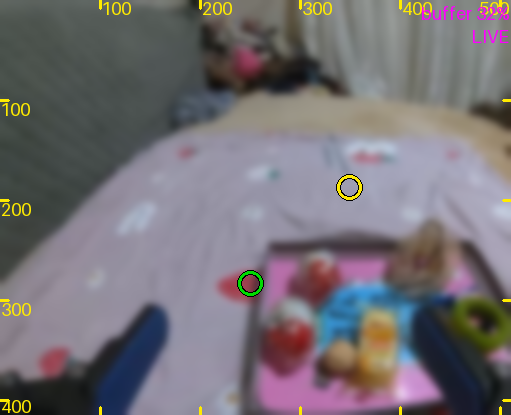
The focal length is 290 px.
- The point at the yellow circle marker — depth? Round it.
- 54 cm
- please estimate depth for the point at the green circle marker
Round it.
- 37 cm
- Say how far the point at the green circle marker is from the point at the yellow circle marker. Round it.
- 29 cm
